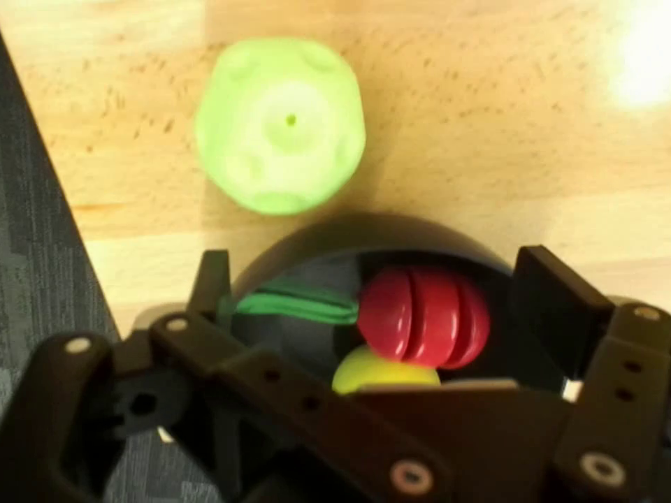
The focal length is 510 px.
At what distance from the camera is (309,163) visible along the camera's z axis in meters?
0.181

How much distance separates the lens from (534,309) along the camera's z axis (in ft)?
0.495

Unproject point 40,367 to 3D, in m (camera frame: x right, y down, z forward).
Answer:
(-0.055, 0.022, 0.091)

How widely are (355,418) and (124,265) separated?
0.196m

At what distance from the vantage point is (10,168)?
0.977m

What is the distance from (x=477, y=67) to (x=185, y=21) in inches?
4.64

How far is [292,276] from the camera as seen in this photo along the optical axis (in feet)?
0.806

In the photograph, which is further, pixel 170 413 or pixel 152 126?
pixel 152 126

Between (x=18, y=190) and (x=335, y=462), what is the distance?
114.4 centimetres

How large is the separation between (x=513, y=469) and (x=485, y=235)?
18.9 centimetres

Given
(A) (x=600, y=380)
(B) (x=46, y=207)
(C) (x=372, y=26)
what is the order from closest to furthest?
(A) (x=600, y=380) < (C) (x=372, y=26) < (B) (x=46, y=207)

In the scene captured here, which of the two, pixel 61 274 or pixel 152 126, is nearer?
pixel 152 126

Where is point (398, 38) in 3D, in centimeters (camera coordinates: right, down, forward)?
(2.4, -8.4, 20.5)

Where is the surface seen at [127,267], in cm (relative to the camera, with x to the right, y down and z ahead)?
(-10.1, 0.8, 24.1)

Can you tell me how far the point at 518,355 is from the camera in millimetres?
255

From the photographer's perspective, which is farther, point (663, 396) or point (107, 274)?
point (107, 274)

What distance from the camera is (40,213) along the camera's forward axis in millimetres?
1027

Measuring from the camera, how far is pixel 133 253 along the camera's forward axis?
0.238 metres

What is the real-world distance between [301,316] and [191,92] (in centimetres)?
11.2

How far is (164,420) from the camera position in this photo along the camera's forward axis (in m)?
0.107

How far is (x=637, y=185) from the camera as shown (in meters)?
0.247

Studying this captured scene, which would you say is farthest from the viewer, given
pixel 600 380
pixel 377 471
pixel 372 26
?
pixel 372 26

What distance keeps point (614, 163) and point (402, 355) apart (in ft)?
0.422
